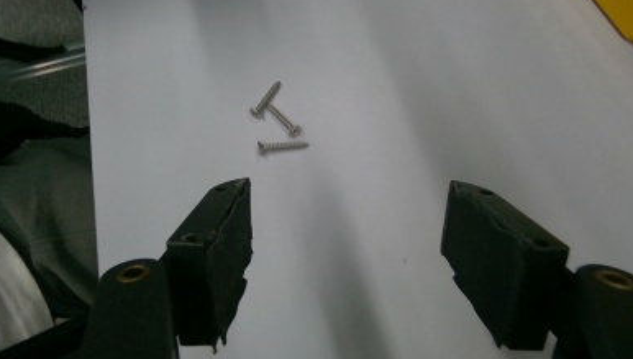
Input: How far is the spot at <263, 307> from me, looking through this camera?
A: 7.7 centimetres
B: 14.8 centimetres
Output: B
Input: how far away is the spot at <550, 127> from the camera in this shot
A: 144.0 centimetres
B: 17.0 centimetres
C: 34.7 centimetres
D: 70.6 centimetres
Output: B
Input: How much farther from the camera is the spot at <92, 51> than the spot at <599, 322>?
A: 15.3 centimetres
B: 25.2 centimetres
Output: A
Input: The spot at <333, 105> or the spot at <74, 97>: which one is farther away from the camera?
A: the spot at <74, 97>
B: the spot at <333, 105>
Output: A
Input: what depth is the spot at <514, 145> at
A: 10.5 centimetres
B: 4.1 centimetres
C: 6.6 centimetres
D: 16.8 centimetres
Output: D
